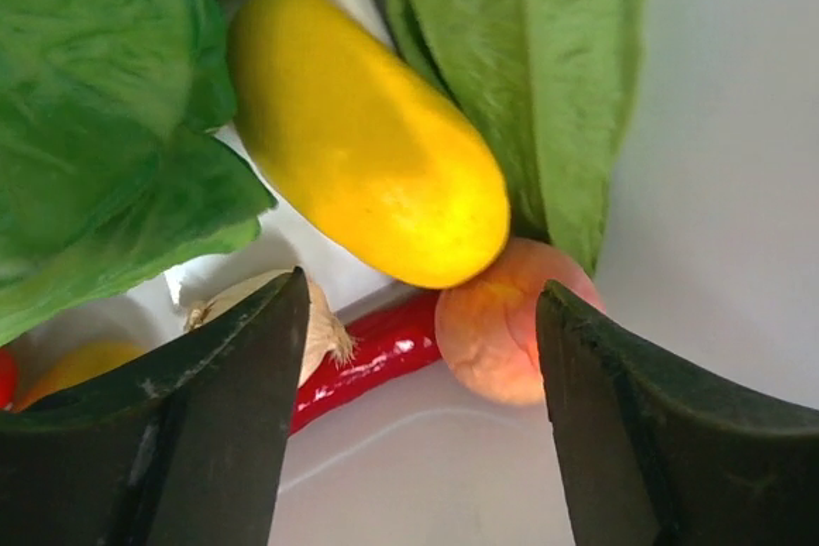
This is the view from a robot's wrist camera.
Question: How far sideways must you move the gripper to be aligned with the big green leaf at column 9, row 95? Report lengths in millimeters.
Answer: Left 70 mm.

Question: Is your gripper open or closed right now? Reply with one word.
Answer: Open

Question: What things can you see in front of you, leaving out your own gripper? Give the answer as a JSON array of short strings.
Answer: ["large green leaves", "long green leafy item", "oval yellow item", "round peach-coloured item", "long shiny red item", "pale bulb with a tuft of roots", "partly hidden yellow item", "partly hidden red item"]

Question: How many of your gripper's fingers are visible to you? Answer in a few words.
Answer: Two fingers

